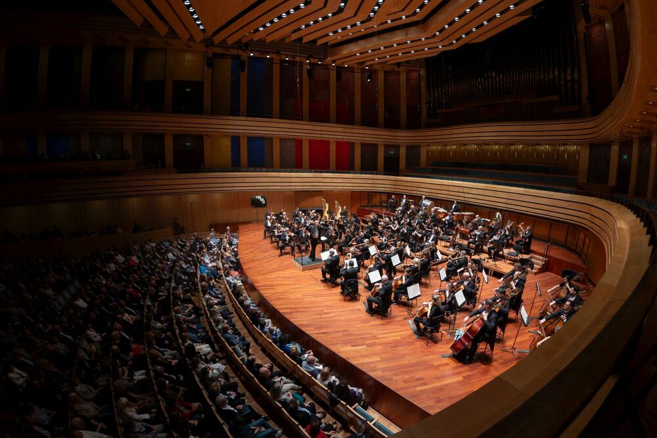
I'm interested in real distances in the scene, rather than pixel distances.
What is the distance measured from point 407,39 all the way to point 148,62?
38.0 feet

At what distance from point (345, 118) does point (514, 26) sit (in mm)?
8966

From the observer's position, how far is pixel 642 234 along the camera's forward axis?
14.3ft

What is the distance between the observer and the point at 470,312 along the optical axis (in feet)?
26.0

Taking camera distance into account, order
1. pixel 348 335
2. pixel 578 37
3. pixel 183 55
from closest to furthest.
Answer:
pixel 348 335 → pixel 578 37 → pixel 183 55

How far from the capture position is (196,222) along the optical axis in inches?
697

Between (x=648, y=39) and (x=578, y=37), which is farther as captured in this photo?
(x=578, y=37)

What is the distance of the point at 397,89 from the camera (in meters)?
21.8

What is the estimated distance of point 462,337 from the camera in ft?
20.1

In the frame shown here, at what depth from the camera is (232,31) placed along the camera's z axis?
12.9 meters

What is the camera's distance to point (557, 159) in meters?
14.8

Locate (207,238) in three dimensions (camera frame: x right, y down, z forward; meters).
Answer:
(-4.91, 0.80, 15.87)

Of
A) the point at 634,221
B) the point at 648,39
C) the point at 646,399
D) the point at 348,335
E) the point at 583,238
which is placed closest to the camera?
the point at 646,399

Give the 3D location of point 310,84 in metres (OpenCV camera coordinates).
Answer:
(-0.96, -7.18, 20.78)

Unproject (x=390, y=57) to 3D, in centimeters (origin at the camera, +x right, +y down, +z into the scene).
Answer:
(272, -708, 1706)

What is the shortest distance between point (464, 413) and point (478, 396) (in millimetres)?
148

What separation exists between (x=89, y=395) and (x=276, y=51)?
16.4 metres

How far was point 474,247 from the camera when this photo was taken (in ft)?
37.4

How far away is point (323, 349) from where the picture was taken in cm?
673

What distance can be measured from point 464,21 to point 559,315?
971cm

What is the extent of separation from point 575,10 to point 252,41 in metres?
12.8

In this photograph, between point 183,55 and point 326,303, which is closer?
point 326,303

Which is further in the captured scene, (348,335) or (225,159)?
(225,159)
